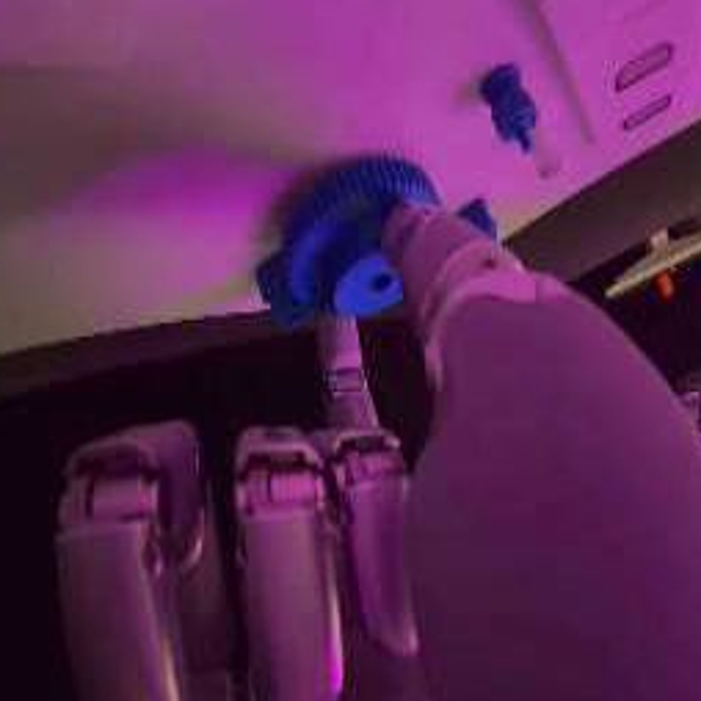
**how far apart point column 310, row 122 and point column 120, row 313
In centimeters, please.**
9.1 centimetres

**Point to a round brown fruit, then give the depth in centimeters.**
The camera can't see the round brown fruit from here.

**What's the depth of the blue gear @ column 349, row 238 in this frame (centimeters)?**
12.2 centimetres

